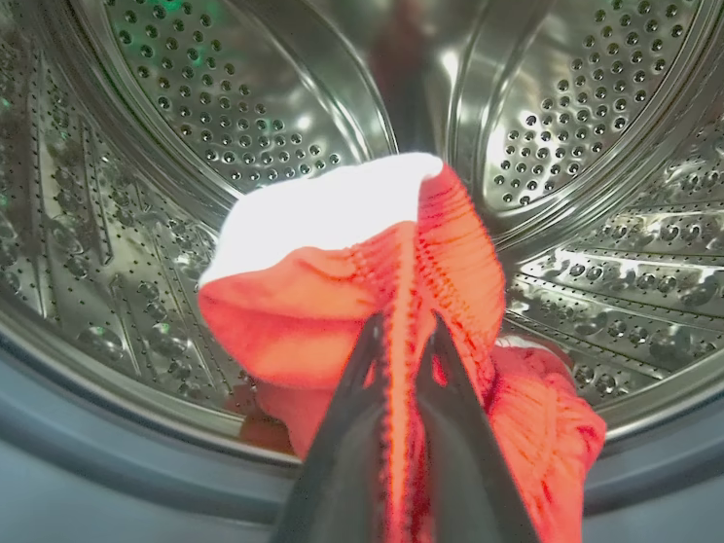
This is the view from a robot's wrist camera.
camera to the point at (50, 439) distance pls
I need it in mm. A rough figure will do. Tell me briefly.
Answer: The depth is 180 millimetres.
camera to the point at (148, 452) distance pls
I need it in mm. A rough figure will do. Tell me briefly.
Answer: The depth is 194 millimetres.
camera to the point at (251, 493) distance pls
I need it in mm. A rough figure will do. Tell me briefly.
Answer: The depth is 190 millimetres.
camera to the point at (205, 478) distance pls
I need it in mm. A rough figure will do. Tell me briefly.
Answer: The depth is 192 millimetres.
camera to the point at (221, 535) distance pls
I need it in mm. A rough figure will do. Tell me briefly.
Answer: The depth is 176 millimetres.
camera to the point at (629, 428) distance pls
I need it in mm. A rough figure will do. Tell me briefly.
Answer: The depth is 153 millimetres.
